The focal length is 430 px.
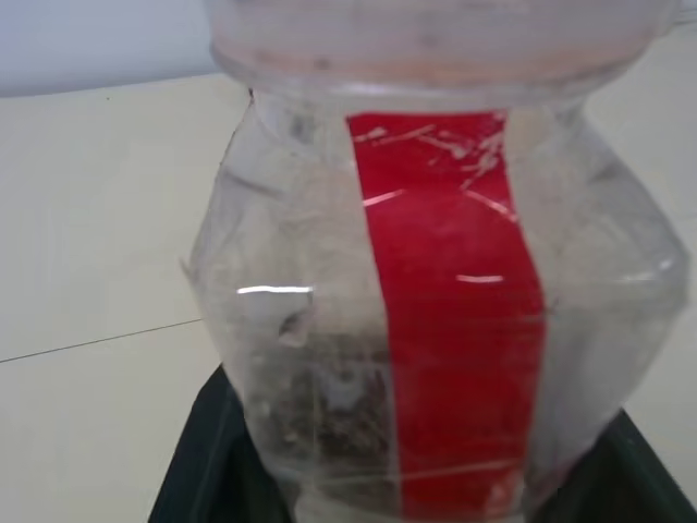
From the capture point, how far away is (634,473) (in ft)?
0.20

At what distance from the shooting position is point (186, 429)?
0.07 meters

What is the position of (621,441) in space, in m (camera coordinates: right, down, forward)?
(0.041, 0.028, 0.066)

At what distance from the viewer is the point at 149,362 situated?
181 mm

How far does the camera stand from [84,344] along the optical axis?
0.628ft

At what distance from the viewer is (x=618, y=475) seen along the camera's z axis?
64mm

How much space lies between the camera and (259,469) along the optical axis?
0.07 m

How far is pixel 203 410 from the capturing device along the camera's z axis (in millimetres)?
67

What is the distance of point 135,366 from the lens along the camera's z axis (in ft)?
0.59

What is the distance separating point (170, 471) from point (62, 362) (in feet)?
0.53

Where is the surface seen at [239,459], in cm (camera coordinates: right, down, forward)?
(-1.7, 3.0, 6.4)

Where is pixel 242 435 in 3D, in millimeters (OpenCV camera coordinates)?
(-16, 26, 64)

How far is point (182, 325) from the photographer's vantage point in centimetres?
19.4

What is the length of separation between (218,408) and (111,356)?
0.14 metres
